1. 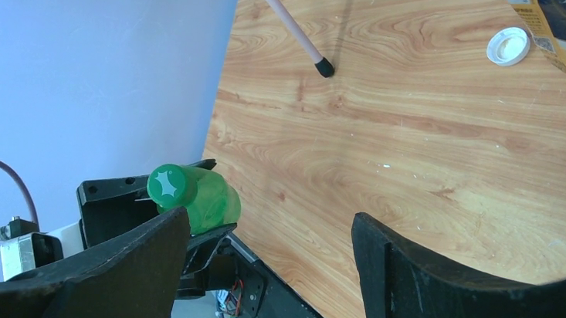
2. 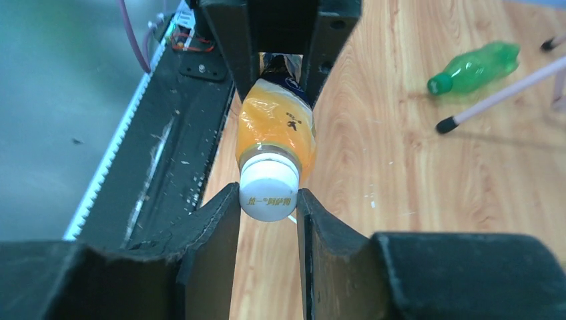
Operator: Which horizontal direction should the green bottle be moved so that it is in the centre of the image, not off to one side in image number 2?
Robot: Left.
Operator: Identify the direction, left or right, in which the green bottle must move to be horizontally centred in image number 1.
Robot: Right.
